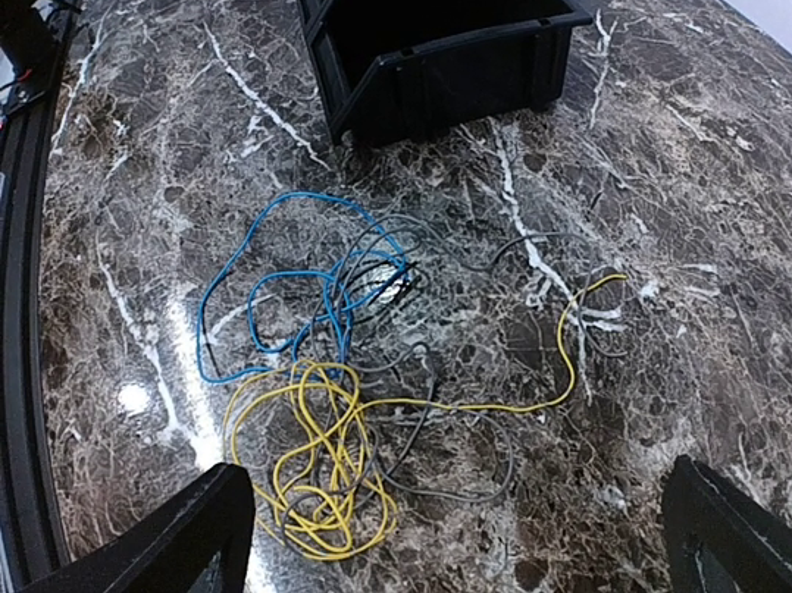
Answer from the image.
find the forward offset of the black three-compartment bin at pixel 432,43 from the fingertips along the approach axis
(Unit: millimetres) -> about 239 mm
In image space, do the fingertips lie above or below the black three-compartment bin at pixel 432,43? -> below
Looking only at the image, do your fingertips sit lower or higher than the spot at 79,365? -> lower
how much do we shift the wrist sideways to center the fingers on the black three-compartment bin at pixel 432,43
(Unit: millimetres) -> left 15 mm
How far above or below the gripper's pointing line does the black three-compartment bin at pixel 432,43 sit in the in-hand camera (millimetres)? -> up 73 mm
